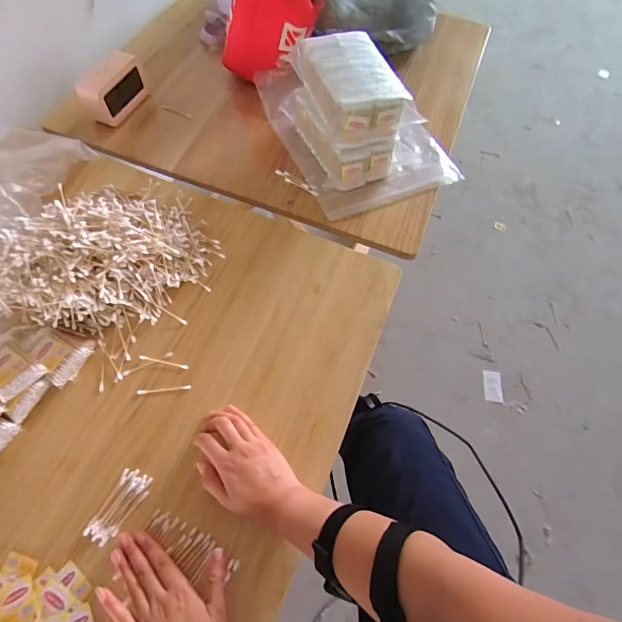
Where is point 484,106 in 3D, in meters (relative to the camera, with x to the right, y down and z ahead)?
(0.771, -0.911, 1.685)

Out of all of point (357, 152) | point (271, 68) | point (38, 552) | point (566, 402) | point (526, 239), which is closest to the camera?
point (38, 552)

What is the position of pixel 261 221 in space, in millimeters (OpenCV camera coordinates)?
(-87, -156, 661)

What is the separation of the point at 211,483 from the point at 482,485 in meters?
0.838

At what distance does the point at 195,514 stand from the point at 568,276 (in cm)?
143.8

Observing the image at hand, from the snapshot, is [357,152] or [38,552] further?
[357,152]

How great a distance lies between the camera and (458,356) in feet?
3.807

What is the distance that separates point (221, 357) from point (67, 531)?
0.904 ft

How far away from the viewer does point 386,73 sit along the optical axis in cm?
62.7

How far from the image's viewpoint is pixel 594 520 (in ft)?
3.496

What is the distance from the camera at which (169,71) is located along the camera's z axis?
0.842 meters

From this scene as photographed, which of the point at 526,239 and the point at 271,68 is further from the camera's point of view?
the point at 526,239

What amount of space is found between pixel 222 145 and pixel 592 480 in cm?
132.8

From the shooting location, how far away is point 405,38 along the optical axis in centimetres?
87.4

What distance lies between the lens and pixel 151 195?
66.3 centimetres

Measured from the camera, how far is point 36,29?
781 millimetres

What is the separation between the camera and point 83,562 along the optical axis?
0.447m

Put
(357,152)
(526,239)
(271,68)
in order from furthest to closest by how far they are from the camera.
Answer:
(526,239) → (271,68) → (357,152)

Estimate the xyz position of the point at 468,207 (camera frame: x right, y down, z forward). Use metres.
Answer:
(0.587, -0.385, 1.415)

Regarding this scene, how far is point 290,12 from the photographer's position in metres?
0.705

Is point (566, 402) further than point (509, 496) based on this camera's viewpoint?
Yes

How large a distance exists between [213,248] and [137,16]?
76.9 centimetres

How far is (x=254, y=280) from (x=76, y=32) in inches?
30.62
